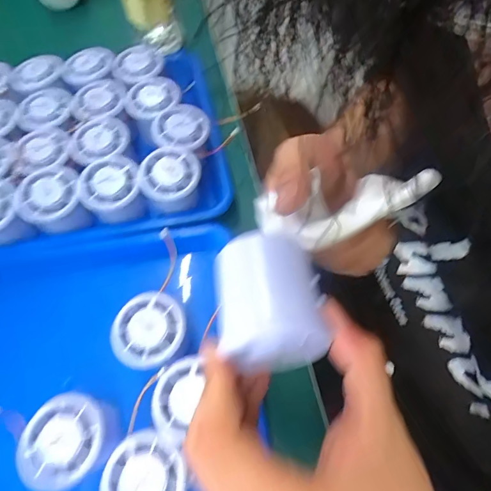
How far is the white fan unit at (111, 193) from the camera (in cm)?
35.8
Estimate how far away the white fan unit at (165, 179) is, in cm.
36.2
